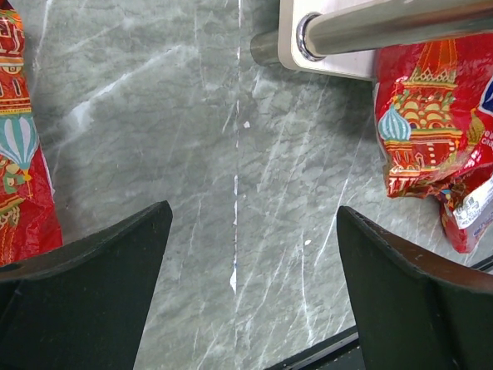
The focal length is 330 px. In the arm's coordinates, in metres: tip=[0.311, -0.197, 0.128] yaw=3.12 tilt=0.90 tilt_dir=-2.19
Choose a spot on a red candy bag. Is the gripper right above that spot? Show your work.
Red candy bag: at (30, 232)
Going straight down, the gripper lands at: (168, 173)
Gap right in the image: about -0.087 m
Gap up in the image: about -0.016 m
Image right, in the arm's axes = (cos(yaw), sin(yaw)) = (cos(3.12), sin(3.12)) = (-1.000, 0.022)
Image up, in the arm's axes = (-sin(yaw), cos(yaw)) = (-0.022, -1.000)
Move = gap right * image right + gap up * image up = -0.087 * (-1.000, 0.022) + (-0.016) * (-0.022, -1.000) = (0.087, 0.014) m
New position = tip + move = (0.311, -0.197) + (0.087, 0.014) = (0.398, -0.183) m
Distance to move = sqrt(0.087^2 + 0.014^2) = 0.088 m
Lined up (within 0.02 m)? 0.088 >= 0.02, so no
